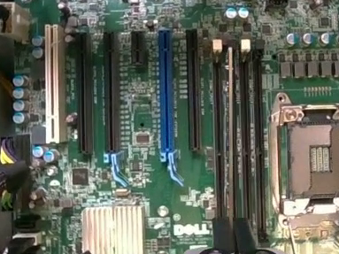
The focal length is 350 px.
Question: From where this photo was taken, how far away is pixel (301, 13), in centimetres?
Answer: 25.5 centimetres

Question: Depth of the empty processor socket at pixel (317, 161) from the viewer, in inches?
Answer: 10.2 inches

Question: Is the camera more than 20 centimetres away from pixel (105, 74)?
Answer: Yes

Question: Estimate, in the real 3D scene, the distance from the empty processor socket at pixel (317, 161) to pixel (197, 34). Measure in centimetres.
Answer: 13.4 centimetres

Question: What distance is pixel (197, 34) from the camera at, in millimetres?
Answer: 263 millimetres

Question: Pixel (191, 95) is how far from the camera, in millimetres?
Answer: 255 millimetres

